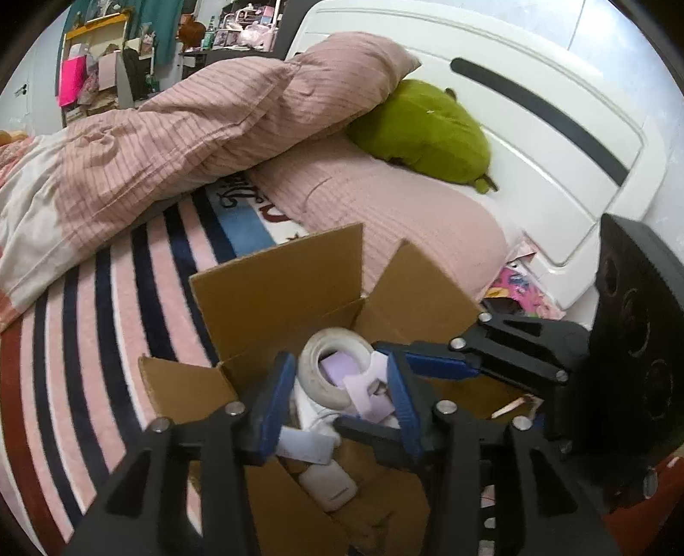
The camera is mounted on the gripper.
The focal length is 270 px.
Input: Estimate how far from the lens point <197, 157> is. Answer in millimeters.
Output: 306 mm.
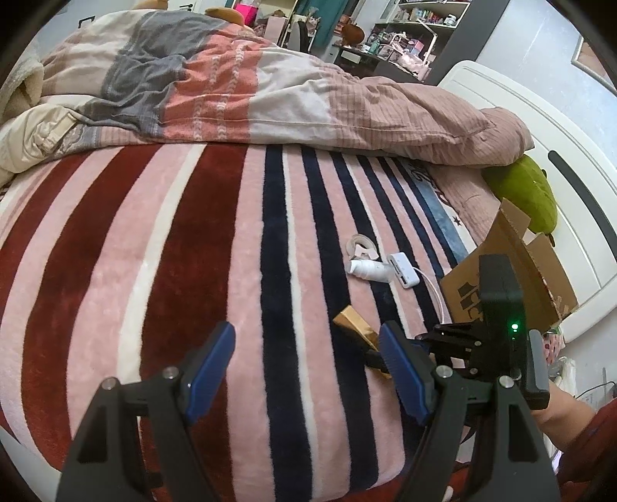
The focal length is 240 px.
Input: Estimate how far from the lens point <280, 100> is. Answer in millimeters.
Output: 344 mm.
